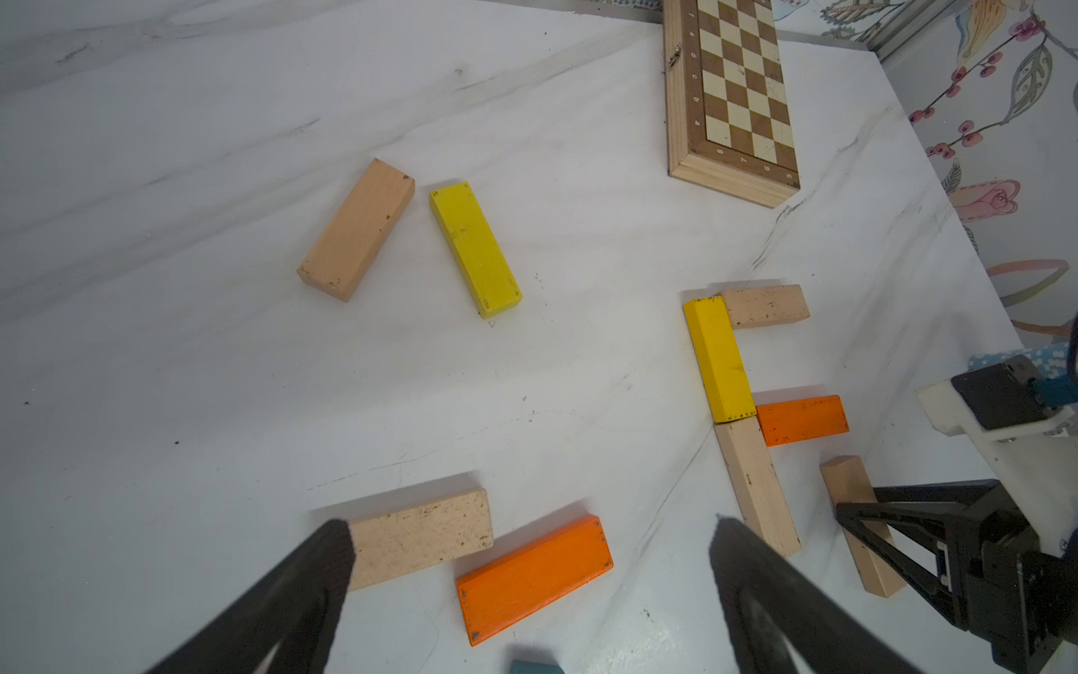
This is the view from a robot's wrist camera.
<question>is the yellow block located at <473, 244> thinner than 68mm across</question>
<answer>Yes.</answer>
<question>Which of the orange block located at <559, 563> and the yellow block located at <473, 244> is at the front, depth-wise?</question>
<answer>The orange block.</answer>
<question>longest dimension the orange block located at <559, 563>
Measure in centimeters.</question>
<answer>Around 8.7cm.</answer>
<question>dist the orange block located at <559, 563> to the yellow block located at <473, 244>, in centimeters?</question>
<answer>Around 19.1cm.</answer>
